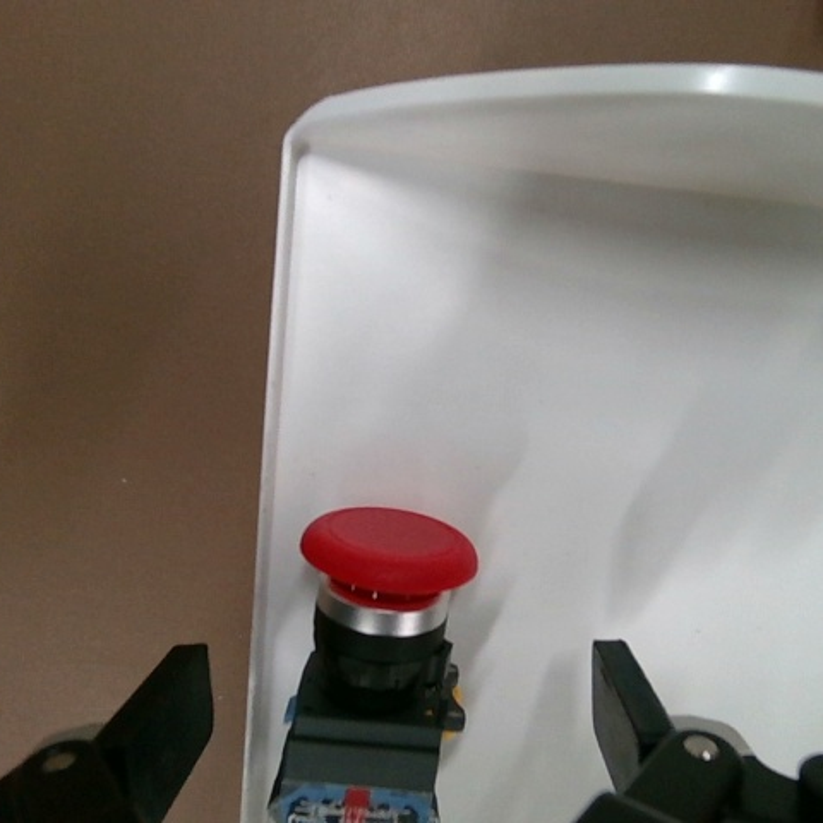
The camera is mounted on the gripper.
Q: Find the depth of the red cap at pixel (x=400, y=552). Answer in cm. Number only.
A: 13.8
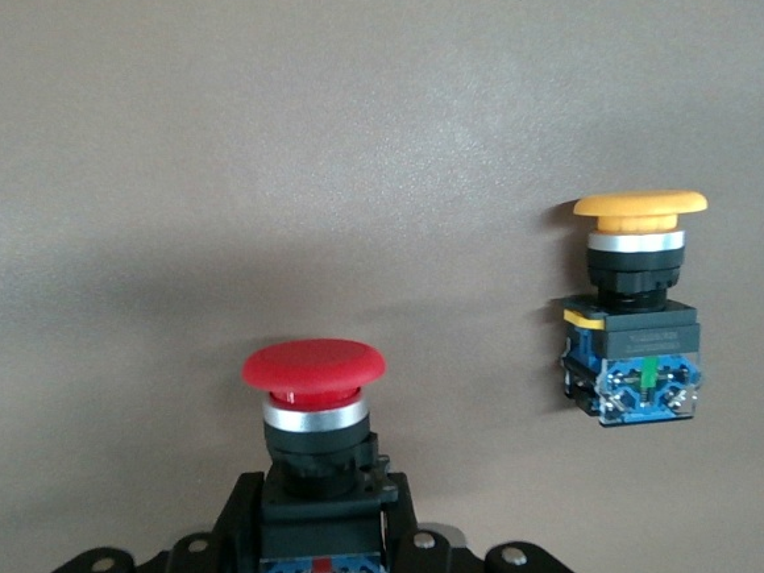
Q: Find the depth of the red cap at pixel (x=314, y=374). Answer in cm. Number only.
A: 12.7
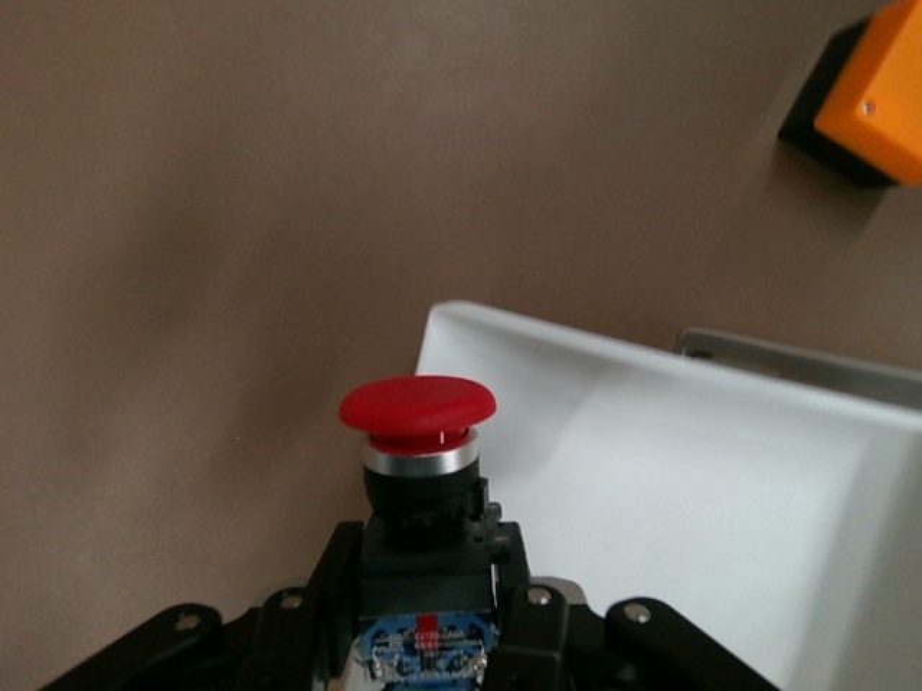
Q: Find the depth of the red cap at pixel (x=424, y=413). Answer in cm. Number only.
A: 12.8
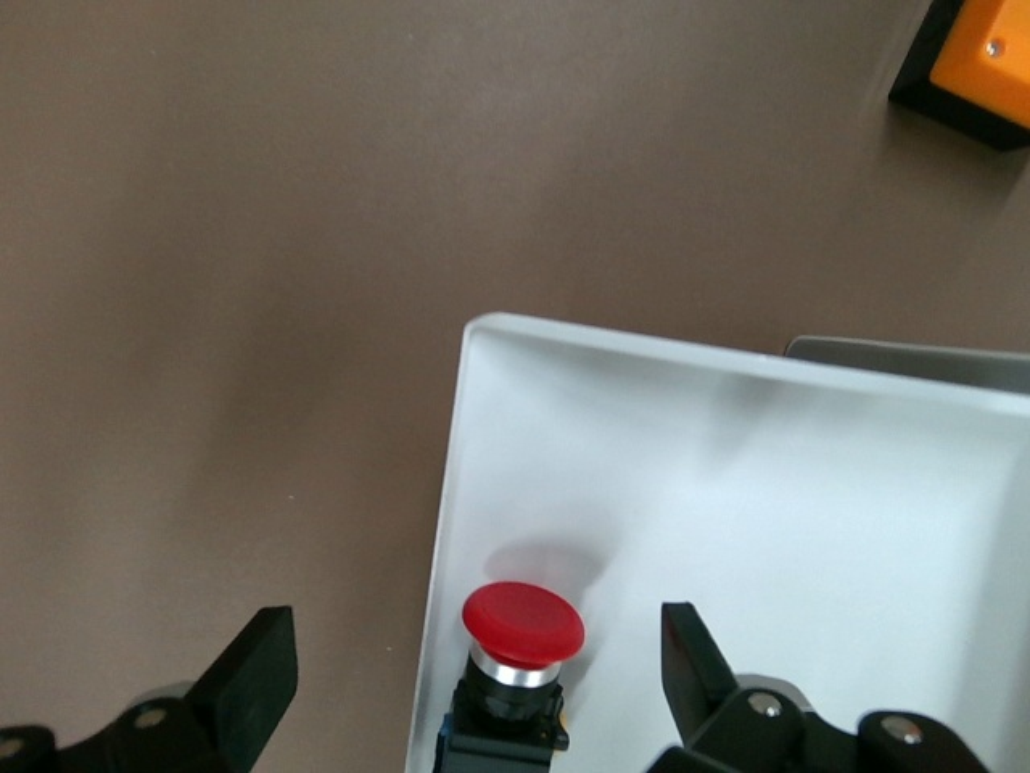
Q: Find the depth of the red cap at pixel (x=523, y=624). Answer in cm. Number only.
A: 18.9
